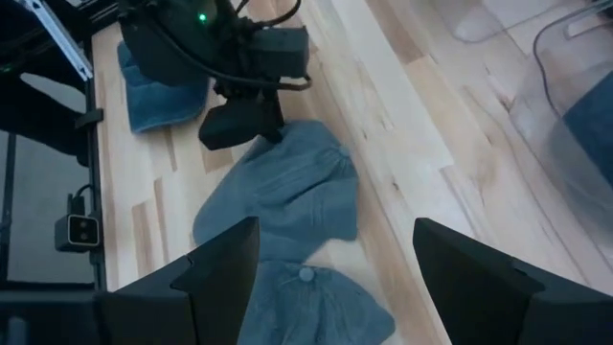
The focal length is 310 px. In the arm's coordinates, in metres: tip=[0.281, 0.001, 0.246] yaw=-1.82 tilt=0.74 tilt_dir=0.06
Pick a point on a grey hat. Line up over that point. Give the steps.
Grey hat: at (288, 185)
Where the gripper would land: (381, 267)
Offset right in the picture ≈ -0.100 m
Offset up in the picture ≈ 0.093 m
Picture right, in the arm's axes = (cos(yaw), sin(yaw)) = (cos(-1.82), sin(-1.82)) = (-0.247, -0.969)
Picture up, in the arm's axes = (-sin(yaw), cos(yaw)) = (0.969, -0.247)
Move = offset right × picture right + offset up × picture up = -0.100 × (-0.247, -0.969) + 0.093 × (0.969, -0.247) = (0.115, 0.074) m
New position = tip + move = (0.281, 0.001) + (0.115, 0.074) = (0.396, 0.075) m
Length of the move = √(0.115² + 0.074²) = 0.137 m
Lined up before moving (within 0.02 m)? 0.137 ≥ 0.02, so no
